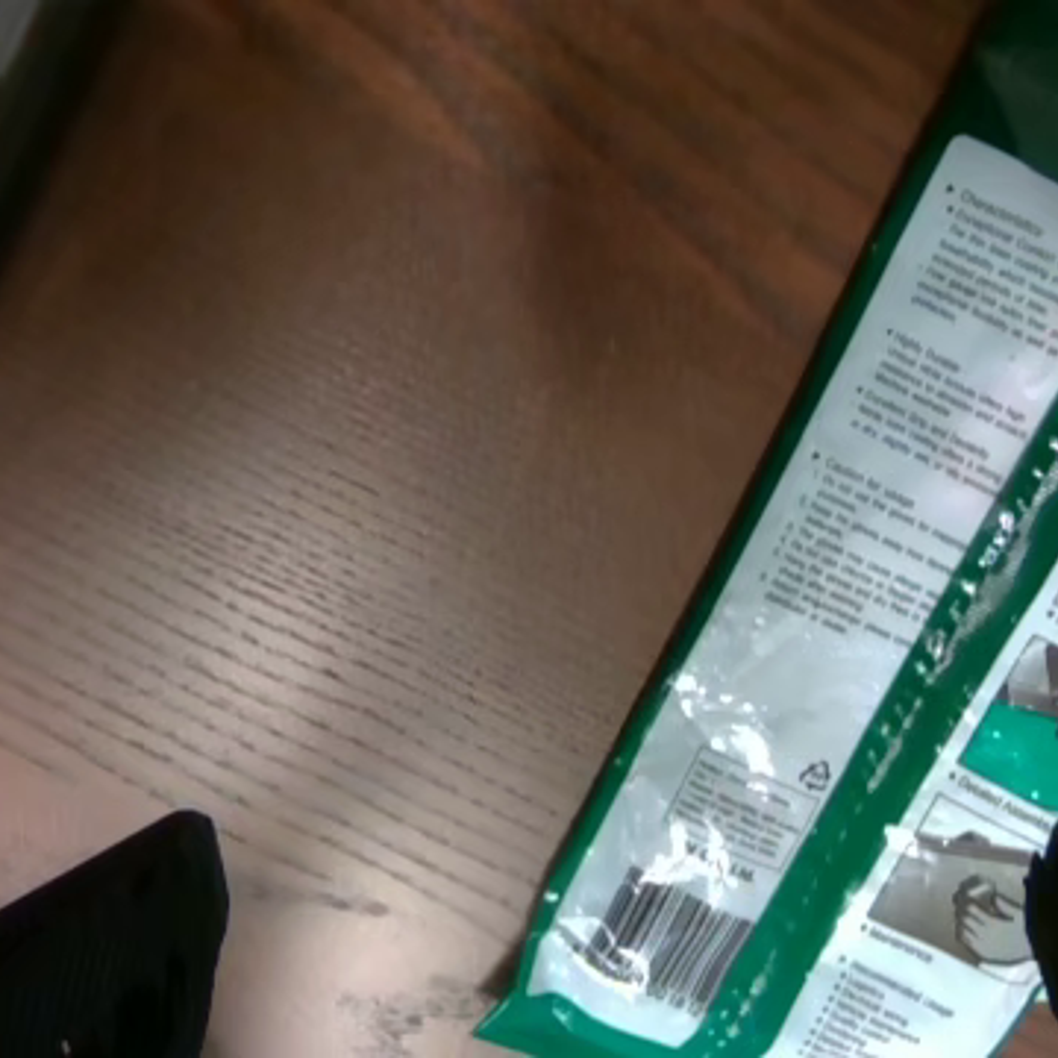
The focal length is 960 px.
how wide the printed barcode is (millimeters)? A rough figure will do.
around 36 mm
